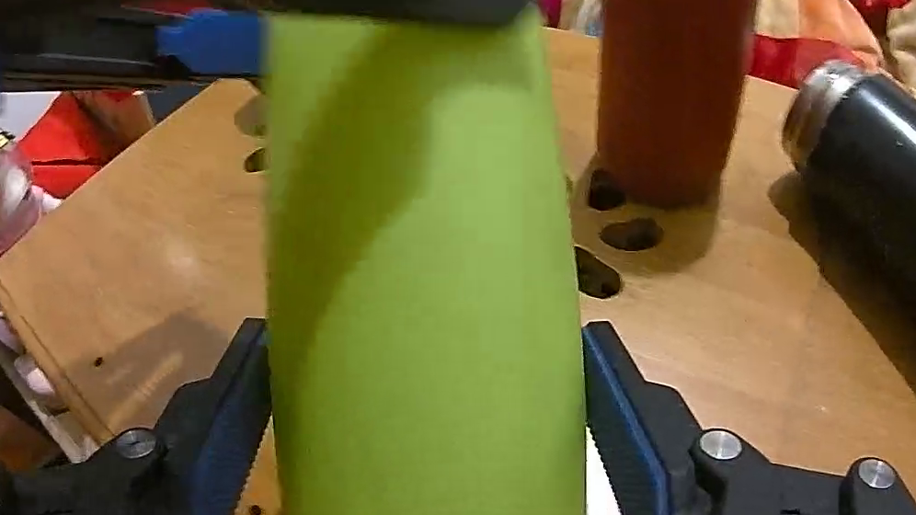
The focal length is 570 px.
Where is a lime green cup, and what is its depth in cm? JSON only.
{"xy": [426, 346], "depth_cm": 8.5}
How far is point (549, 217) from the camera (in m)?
0.100
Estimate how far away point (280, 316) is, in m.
0.096
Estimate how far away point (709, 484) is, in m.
0.064
